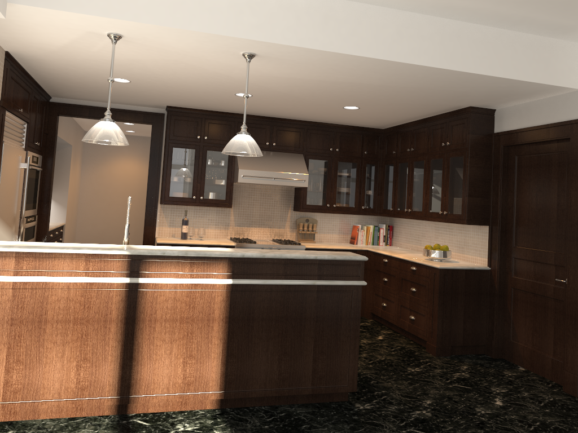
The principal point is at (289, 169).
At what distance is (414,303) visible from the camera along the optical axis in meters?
5.51

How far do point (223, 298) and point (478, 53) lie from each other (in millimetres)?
2764

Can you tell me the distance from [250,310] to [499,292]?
9.62ft

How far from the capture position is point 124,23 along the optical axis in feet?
10.9

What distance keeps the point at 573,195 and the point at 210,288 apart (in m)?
3.18

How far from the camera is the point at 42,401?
3.10 metres

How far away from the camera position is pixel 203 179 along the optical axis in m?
6.43

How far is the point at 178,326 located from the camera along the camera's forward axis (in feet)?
11.0

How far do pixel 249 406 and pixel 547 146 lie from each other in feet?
11.6

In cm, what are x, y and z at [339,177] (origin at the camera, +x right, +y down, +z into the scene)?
(71, 12, 697)

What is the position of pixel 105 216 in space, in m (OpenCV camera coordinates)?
(-3.55, 0.91, 9.67)

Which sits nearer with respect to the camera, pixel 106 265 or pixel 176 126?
pixel 106 265

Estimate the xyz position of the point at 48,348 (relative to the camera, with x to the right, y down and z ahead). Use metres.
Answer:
(-1.51, 1.13, 3.13)

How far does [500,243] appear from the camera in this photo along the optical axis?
516cm

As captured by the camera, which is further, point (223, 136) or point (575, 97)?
point (223, 136)

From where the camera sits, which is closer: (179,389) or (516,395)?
(179,389)

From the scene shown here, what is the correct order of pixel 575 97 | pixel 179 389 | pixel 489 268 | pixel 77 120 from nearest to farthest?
pixel 179 389
pixel 575 97
pixel 489 268
pixel 77 120

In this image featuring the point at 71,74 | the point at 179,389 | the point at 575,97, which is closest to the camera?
the point at 179,389

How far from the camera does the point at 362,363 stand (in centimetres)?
465

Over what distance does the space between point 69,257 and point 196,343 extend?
1.01 meters

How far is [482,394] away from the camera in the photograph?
405 centimetres

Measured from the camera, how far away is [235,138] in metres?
3.75

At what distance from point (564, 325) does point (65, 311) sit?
4071 mm
